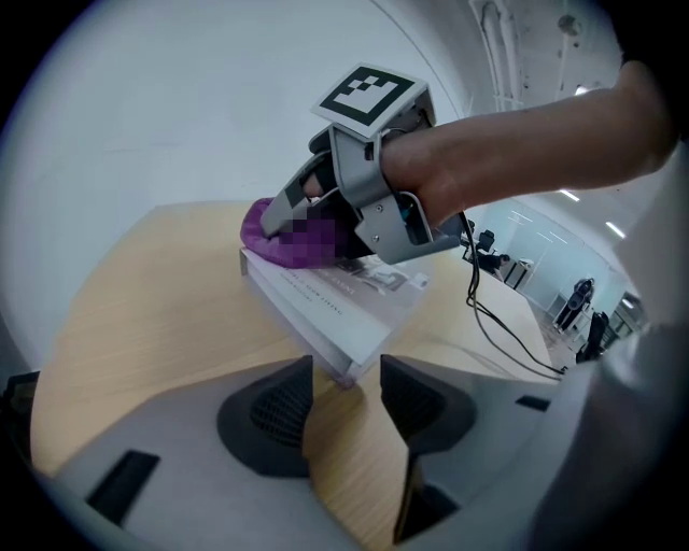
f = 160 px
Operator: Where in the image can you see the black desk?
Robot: I can't tell, because I don't see any black desk.
Operator: Camera distance of the spot at (385, 324)? Tell me briefly.
Robot: The spot at (385, 324) is at a depth of 11.5 cm.
